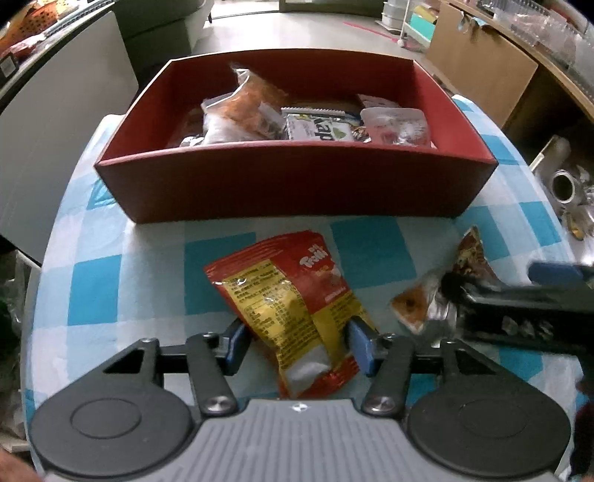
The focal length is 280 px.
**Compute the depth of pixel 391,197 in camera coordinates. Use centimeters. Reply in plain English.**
18.8 cm.

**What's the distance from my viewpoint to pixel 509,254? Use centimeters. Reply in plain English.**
20.3 cm or so.

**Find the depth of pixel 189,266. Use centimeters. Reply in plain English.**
About 18.7 cm from the camera.

